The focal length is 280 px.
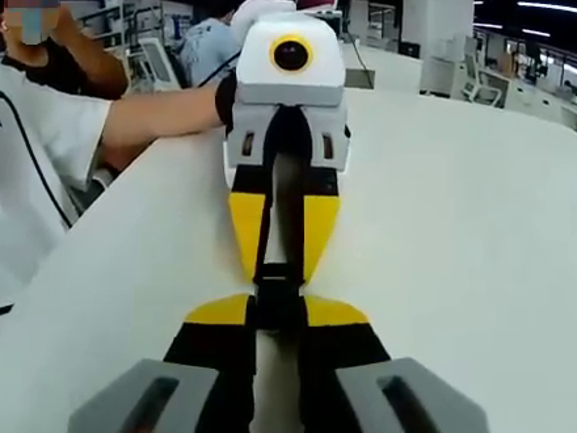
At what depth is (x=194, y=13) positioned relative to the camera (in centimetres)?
457.5

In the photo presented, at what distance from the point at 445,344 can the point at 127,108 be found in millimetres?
416

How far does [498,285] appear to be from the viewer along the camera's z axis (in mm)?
143

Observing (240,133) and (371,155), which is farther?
(371,155)

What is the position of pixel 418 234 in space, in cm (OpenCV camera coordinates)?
(9.3, 1.5, 18.3)

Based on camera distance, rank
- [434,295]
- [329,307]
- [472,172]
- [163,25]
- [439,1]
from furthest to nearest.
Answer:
[163,25] > [439,1] > [472,172] > [434,295] > [329,307]

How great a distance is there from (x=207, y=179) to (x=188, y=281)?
0.116 meters

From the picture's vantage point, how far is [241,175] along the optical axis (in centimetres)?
17.1

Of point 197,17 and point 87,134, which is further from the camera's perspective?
point 197,17

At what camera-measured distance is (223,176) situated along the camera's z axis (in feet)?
0.807

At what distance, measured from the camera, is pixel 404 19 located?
11.657 ft

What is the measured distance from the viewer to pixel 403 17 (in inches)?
140.82

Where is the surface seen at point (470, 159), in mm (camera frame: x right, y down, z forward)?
(222, -61, 281)

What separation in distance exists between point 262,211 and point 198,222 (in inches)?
2.37

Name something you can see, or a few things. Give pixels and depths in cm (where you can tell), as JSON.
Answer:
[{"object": "person", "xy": [3, 200]}, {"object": "buckle", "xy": [276, 299], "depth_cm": 14.0}]

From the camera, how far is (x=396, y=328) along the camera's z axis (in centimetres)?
12.9

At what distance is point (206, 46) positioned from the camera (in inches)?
53.11

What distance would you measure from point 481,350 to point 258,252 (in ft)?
0.463
